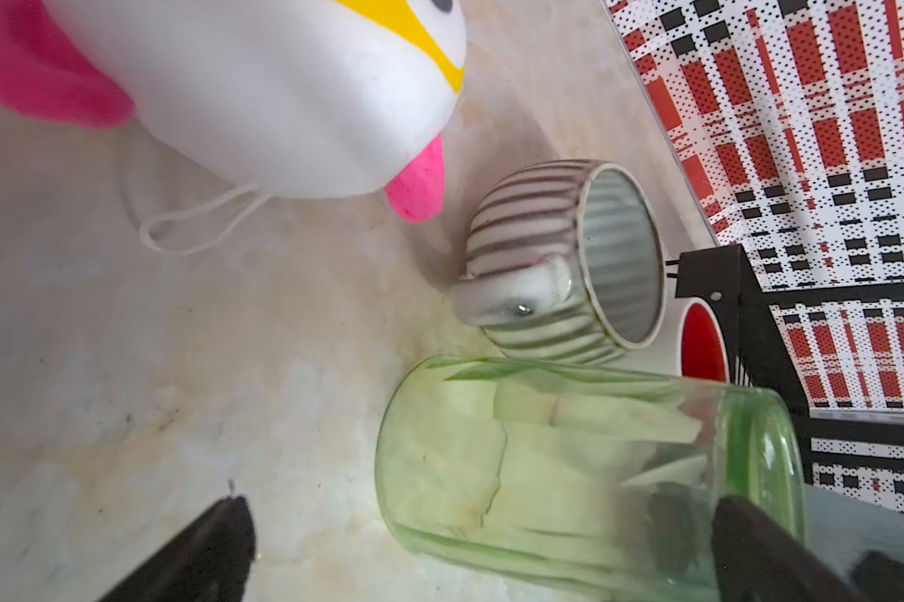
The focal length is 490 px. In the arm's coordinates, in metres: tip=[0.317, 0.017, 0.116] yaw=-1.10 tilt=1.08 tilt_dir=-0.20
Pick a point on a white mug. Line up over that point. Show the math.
White mug: pixel (559, 287)
Spot straight below the gripper: (240, 477)
Gap right in the image ~ 0.086 m
Gap up in the image ~ 0.063 m
Image right, in the arm's axes = (cos(yaw), sin(yaw)) = (cos(-1.10), sin(-1.10)) = (0.454, -0.891)
Image up, in the arm's axes = (-sin(yaw), cos(yaw)) = (0.891, 0.454)
Move = gap right * image right + gap up * image up = 0.086 * (0.454, -0.891) + 0.063 * (0.891, 0.454) = (0.095, -0.048) m
Target = tip + move = (0.317, 0.017) + (0.095, -0.048) = (0.412, -0.031) m
Distance to move = sqrt(0.095**2 + (-0.048)**2) = 0.106 m
Lined up already (within 0.02 m)? 0.106 >= 0.02, so no
